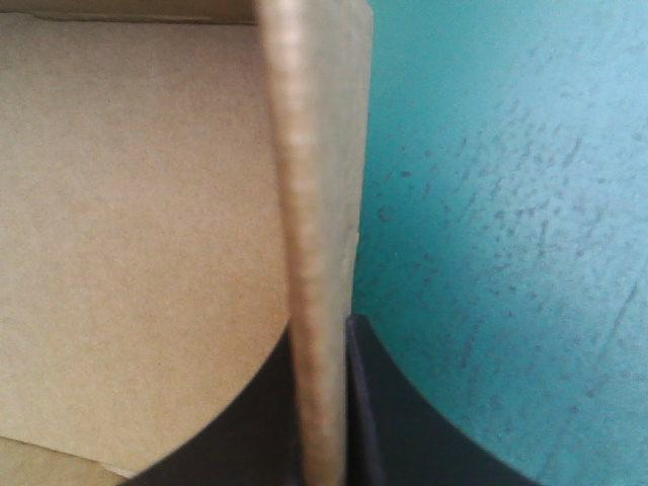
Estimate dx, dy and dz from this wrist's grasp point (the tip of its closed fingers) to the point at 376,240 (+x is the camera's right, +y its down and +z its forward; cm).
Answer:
(2.7, -2.1, 14.1)

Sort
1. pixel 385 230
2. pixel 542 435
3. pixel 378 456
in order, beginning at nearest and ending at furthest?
pixel 378 456
pixel 542 435
pixel 385 230

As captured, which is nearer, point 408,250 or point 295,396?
point 295,396

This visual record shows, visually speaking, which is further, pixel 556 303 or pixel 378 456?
pixel 556 303

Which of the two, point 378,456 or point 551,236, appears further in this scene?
point 551,236

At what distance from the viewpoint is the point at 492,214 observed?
24.3 centimetres

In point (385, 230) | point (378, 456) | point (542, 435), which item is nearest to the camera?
point (378, 456)

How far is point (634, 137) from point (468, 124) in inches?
2.86

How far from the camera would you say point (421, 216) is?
25.6 centimetres

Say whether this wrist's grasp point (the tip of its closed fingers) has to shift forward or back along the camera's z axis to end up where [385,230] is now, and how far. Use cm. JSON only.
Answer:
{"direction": "forward", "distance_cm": 14.0}

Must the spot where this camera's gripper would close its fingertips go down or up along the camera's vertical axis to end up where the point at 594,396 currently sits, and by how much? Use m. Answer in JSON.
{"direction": "down", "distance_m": 0.044}

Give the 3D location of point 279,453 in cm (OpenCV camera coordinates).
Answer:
(-0.6, 3.1, 6.6)

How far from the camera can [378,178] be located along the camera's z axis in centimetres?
26.8

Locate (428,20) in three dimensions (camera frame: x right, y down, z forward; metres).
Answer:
(0.057, -0.107, 0.272)

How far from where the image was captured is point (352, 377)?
0.296 ft

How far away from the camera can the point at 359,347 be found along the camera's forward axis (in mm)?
100

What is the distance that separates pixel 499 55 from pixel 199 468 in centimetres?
24.7

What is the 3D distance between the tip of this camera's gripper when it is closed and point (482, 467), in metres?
0.062

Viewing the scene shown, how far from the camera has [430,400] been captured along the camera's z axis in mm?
241

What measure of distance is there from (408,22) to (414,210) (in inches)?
4.13

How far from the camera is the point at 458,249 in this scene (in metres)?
0.247

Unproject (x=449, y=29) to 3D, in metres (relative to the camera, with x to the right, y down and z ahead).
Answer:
(0.067, -0.101, 0.267)

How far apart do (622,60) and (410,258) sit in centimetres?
13.4

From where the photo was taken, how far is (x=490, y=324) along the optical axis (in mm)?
237

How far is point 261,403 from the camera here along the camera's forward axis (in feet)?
0.264

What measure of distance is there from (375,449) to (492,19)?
24.6cm

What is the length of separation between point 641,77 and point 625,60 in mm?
11
